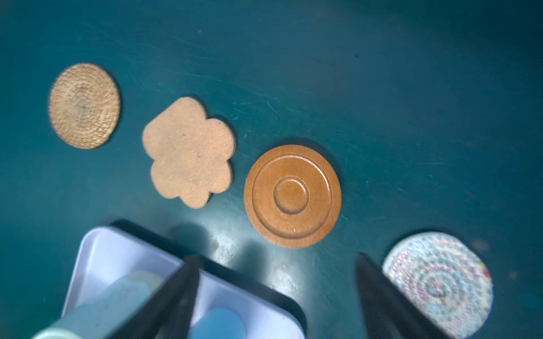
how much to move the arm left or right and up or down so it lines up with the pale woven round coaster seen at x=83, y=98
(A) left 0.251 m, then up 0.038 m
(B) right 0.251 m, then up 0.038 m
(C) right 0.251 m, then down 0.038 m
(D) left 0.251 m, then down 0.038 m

(A)

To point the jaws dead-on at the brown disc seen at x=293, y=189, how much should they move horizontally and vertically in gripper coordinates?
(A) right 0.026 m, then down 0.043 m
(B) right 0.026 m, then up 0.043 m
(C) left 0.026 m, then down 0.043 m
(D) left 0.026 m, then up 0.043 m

(A)

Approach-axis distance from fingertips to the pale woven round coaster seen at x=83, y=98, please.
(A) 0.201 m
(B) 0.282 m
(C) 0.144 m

(A)

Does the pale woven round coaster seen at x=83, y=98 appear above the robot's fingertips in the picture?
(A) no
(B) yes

(B)

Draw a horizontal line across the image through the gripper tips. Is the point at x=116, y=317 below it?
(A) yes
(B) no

(A)

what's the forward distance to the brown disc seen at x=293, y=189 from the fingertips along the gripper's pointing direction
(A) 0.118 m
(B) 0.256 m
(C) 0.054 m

(A)

